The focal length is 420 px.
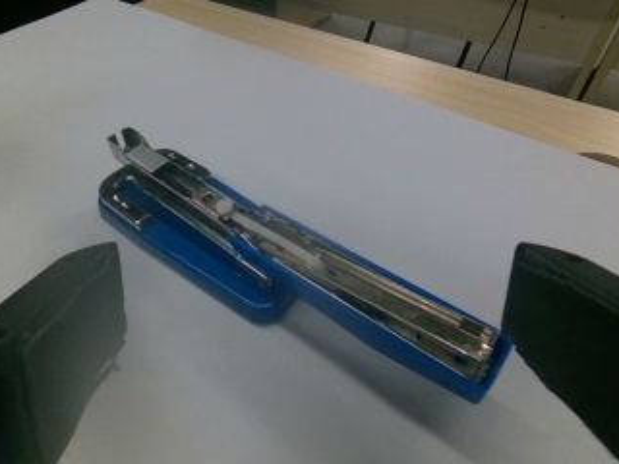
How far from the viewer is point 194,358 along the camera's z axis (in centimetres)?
17.7

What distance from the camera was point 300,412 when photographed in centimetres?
16.2

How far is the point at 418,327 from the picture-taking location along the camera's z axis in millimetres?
147

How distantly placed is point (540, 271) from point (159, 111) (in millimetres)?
291

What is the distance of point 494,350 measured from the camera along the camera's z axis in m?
0.14

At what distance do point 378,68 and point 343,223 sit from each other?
217 millimetres

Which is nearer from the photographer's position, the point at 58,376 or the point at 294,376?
the point at 58,376

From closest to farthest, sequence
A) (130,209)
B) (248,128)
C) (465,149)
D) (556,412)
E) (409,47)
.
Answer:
(556,412) → (130,209) → (465,149) → (248,128) → (409,47)

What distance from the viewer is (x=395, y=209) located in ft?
0.77

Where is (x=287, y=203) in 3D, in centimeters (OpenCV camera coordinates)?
(-1.3, -1.6, 24.1)

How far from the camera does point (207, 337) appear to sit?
183 mm

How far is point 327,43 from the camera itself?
1.394ft

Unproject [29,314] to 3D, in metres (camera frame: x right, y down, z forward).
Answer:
(-0.042, 0.013, 0.060)

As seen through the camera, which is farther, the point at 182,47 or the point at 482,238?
the point at 182,47

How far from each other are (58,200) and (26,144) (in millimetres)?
78

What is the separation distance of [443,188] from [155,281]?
0.546ft

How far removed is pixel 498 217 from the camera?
0.760ft

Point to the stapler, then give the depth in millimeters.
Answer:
[291, 261], 171 millimeters
